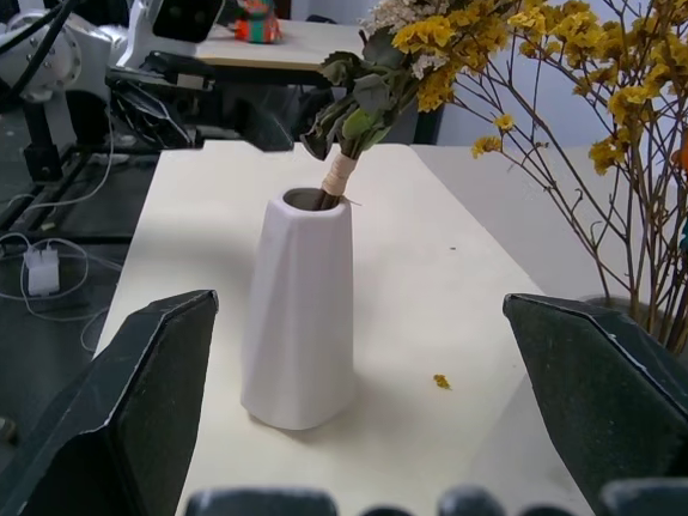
Of the surface at (333,208) and the small yellow crumb near (442,381), which has the smaller depth? Reply in plain English.
The surface at (333,208) is closer to the camera.
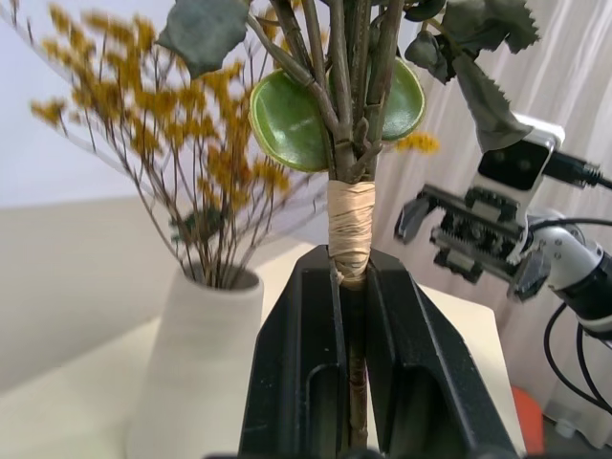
Of the surface at (512,216) and the surface at (433,18), which has the smaller depth? Reply in plain English.
The surface at (433,18) is closer to the camera.
